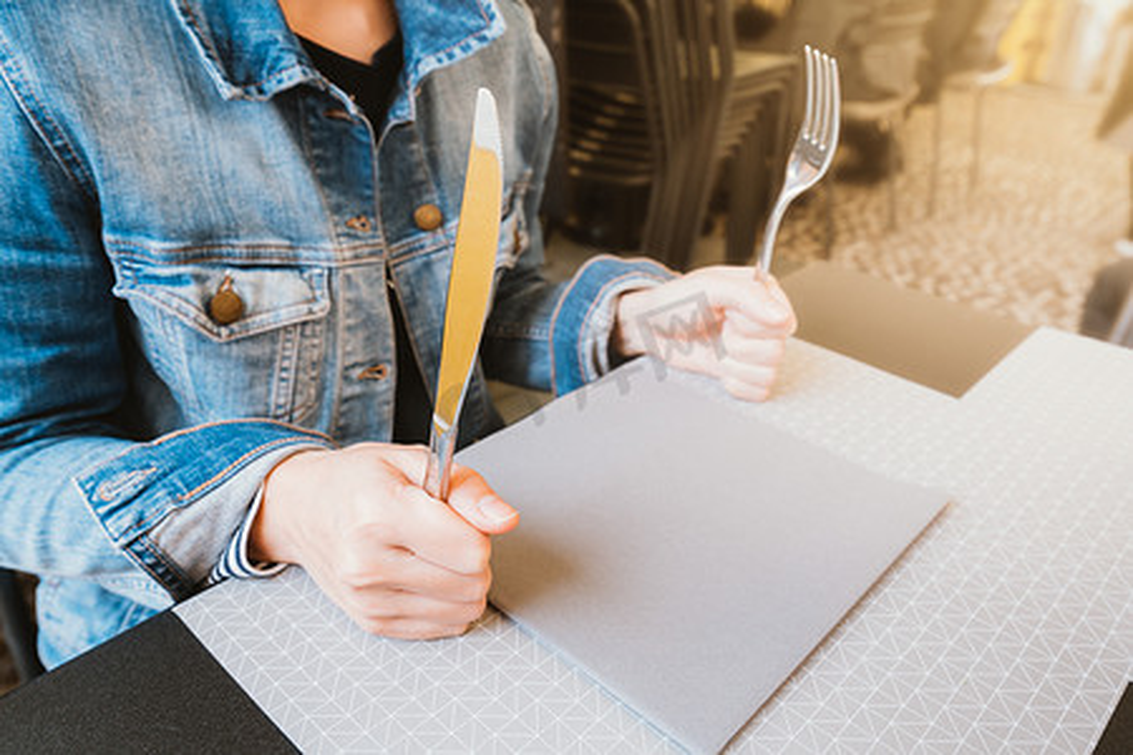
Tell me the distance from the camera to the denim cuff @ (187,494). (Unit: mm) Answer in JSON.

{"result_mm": 481}

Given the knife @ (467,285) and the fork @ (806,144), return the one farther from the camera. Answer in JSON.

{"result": "fork"}

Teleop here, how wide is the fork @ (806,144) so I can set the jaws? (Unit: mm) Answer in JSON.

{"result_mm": 21}

